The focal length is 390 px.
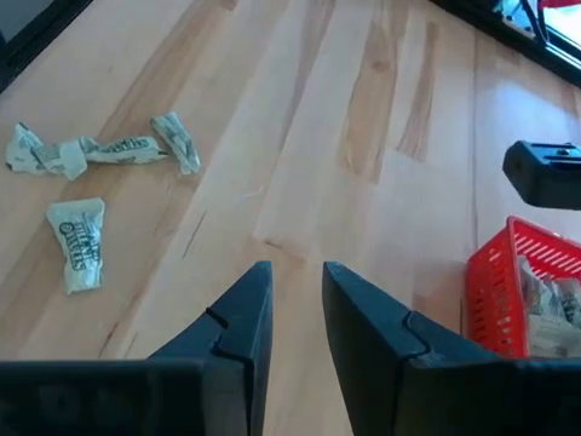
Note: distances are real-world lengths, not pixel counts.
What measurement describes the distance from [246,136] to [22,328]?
193mm

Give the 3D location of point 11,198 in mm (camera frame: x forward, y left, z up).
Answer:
(218, 162, 12)

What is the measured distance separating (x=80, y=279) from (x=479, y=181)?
0.35 m

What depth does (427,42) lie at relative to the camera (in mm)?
465

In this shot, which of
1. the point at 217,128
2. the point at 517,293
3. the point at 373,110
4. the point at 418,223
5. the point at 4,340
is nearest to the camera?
the point at 4,340

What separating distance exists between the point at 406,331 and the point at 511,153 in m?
0.20

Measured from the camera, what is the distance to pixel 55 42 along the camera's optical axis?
27.3 cm

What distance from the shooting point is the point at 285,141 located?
31.6 cm

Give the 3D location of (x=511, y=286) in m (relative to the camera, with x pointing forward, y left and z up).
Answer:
(0.269, -0.147, -0.045)

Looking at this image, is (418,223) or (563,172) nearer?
(563,172)

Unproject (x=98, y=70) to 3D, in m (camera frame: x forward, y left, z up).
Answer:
(0.277, 0.140, 0.107)

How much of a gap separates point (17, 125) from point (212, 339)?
0.23 meters

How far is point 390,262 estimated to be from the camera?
30.5cm

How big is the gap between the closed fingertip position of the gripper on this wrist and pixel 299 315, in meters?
0.15

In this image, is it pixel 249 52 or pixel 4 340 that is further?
pixel 249 52

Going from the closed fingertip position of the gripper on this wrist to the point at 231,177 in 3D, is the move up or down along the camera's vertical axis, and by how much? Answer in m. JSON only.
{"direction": "up", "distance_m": 0.047}

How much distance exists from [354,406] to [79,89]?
0.901ft

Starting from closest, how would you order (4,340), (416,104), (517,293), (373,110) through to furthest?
1. (4,340)
2. (517,293)
3. (373,110)
4. (416,104)

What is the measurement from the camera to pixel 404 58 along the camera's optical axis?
1.421 feet

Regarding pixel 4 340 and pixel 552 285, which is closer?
pixel 4 340

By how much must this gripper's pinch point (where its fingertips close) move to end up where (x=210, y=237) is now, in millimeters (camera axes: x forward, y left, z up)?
(146, 57, 5)

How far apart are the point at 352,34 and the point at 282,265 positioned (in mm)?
279

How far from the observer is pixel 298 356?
245 mm

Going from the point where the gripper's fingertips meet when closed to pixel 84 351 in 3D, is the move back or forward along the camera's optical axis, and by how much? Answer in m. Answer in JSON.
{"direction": "forward", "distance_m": 0.091}

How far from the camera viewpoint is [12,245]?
0.21 m

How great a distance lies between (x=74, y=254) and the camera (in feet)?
0.69

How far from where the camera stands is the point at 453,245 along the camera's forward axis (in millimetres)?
338
